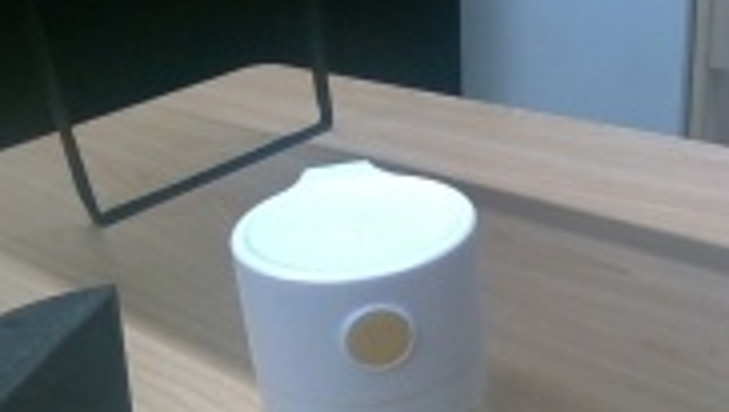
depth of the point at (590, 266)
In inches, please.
21.4
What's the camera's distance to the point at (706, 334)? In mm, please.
457
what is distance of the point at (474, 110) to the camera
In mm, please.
874
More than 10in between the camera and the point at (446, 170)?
yes
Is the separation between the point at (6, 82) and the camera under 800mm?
no
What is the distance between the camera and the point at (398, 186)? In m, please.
0.272
